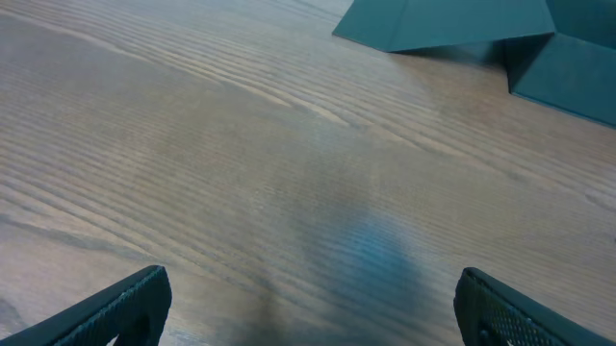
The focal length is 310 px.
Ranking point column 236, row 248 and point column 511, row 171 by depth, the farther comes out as point column 511, row 171.
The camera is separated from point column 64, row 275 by 7.4 inches.
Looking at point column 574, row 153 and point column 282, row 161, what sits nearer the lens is point column 282, row 161.
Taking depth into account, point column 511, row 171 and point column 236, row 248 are 10.6 inches apart.
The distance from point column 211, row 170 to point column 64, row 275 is 4.5 inches.
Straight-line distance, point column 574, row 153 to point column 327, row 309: 12.9 inches.
